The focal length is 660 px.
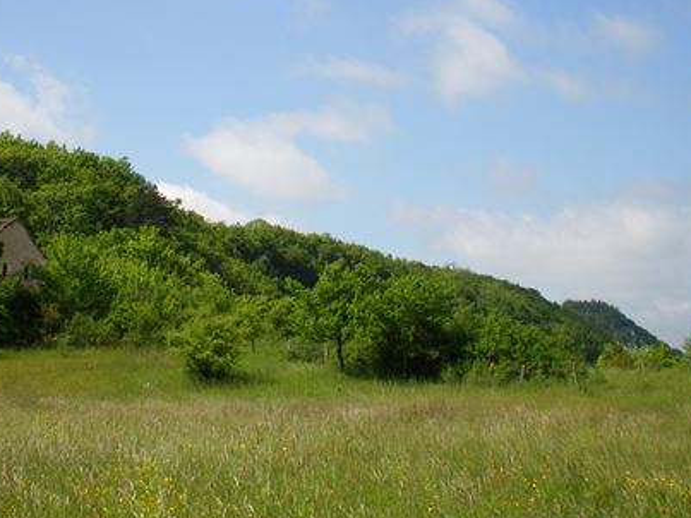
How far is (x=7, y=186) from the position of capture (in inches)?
2835

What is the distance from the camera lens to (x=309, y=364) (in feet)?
125

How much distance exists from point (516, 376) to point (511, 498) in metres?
30.9

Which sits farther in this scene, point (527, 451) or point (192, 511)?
point (527, 451)

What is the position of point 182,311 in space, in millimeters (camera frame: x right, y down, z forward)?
(-10971, 3528, 43309)

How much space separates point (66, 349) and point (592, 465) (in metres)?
35.7

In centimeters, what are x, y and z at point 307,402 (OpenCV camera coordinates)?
(-121, 441, 2046)

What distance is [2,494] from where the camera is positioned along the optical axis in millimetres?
4948

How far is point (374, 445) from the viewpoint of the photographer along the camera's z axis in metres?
8.60

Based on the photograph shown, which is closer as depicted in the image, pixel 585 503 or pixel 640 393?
pixel 585 503

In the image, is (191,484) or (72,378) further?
(72,378)

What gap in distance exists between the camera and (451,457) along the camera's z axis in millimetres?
7820

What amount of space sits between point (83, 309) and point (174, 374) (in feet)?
45.7

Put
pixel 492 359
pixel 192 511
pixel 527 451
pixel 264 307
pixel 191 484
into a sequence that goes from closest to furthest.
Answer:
pixel 192 511
pixel 191 484
pixel 527 451
pixel 492 359
pixel 264 307

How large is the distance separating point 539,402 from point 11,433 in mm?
16114

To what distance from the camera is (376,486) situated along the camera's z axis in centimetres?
617

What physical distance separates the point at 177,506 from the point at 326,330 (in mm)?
30719

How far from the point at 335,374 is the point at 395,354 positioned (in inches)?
140

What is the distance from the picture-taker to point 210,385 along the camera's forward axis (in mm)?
30284

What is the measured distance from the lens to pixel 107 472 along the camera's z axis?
19.9ft

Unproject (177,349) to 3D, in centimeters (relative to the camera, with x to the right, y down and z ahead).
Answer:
(-809, 433, 3100)

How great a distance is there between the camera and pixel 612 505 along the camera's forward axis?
5963mm

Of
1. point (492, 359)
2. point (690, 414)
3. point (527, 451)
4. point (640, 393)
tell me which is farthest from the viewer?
point (492, 359)
